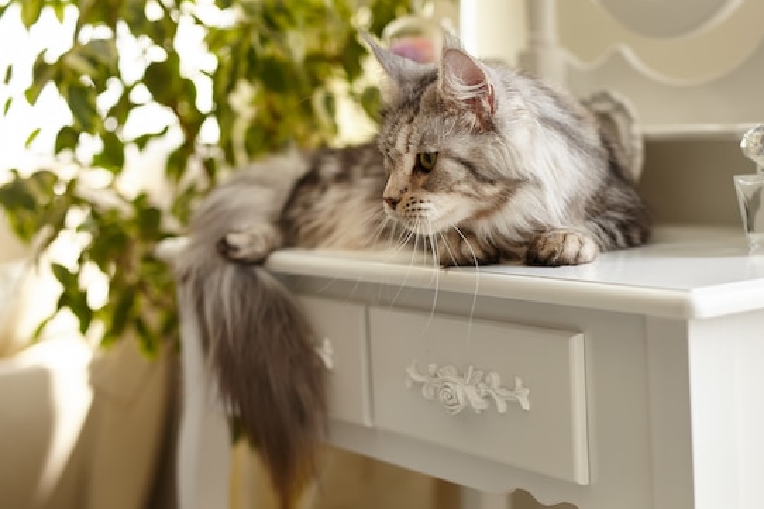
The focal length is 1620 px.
Q1. I want to know how far the drawer front at [482, 388] is from the camera. Round it.
A1. Looks like 4 ft.

